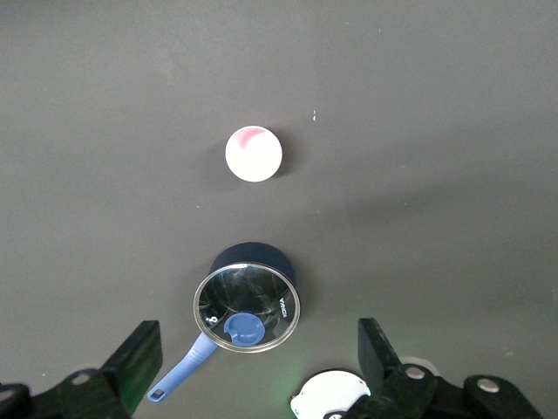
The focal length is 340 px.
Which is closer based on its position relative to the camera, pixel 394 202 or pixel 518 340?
pixel 394 202

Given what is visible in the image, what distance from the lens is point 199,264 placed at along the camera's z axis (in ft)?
1.996

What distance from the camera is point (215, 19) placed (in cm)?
47.2

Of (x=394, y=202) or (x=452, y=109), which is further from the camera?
(x=394, y=202)

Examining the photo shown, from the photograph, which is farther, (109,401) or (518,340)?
(518,340)

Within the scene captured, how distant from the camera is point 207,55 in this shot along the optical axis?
0.488 metres

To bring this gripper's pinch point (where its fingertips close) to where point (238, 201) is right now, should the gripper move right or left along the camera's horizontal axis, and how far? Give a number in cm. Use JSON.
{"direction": "left", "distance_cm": 6.2}

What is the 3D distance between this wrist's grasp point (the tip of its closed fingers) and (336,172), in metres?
0.418

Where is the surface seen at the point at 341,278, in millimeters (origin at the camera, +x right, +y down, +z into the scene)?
(109, 120, 618)

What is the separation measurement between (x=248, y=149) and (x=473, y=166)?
365 mm

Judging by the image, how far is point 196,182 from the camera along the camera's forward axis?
55.6 cm

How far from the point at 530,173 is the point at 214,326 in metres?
0.577

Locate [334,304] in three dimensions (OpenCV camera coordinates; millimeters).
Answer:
(99, 172, 637)

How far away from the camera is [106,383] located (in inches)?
4.28

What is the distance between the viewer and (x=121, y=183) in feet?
1.822

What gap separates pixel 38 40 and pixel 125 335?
0.524 m

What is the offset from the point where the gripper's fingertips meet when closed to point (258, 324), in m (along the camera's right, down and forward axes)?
(-0.024, 0.100, 0.329)

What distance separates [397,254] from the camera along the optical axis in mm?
602

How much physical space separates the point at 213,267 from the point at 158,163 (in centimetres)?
19.3

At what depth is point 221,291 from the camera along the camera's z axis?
21.51 inches

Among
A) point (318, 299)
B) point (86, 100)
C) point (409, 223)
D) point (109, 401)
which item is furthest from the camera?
point (318, 299)

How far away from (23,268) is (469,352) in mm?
872

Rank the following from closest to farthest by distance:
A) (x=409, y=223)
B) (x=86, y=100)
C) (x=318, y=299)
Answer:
1. (x=86, y=100)
2. (x=409, y=223)
3. (x=318, y=299)

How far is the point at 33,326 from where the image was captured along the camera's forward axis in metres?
0.657

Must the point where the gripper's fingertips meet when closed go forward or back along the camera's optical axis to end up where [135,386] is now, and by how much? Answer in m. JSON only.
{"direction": "back", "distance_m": 0.038}

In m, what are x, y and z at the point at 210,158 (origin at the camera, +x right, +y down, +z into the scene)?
(-0.114, -0.088, 0.542)

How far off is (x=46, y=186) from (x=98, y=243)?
126 millimetres
